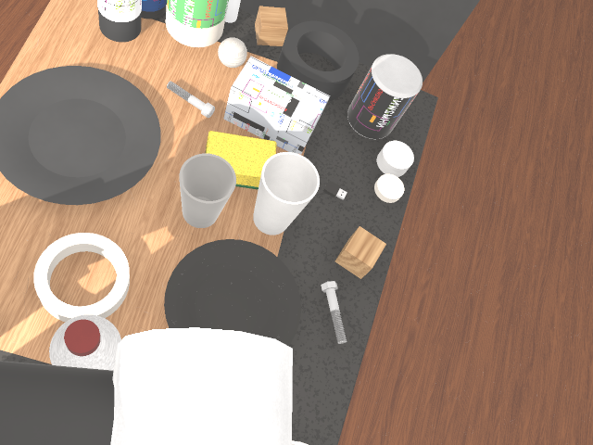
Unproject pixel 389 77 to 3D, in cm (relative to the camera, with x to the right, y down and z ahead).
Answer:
(12.5, -19.5, 78.6)

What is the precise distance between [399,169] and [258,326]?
30.9cm

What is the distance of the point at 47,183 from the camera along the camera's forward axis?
707 millimetres

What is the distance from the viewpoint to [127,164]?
0.745 m

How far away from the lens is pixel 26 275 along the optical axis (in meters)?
0.664

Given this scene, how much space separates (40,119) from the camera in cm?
74.8

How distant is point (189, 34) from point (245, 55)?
3.42 inches

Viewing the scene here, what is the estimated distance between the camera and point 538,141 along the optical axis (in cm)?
226.4

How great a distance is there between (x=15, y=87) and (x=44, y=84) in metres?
0.037

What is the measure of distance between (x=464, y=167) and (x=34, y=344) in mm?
1767

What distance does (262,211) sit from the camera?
71.3 centimetres

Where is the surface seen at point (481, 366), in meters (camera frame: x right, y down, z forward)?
(0.567, 0.442, 1.801)

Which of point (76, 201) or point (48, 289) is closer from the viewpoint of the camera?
point (48, 289)

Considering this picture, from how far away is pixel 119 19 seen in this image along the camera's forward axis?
0.795m

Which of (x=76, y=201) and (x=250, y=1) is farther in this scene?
(x=250, y=1)

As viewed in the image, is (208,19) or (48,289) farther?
(208,19)

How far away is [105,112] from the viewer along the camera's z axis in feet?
2.546
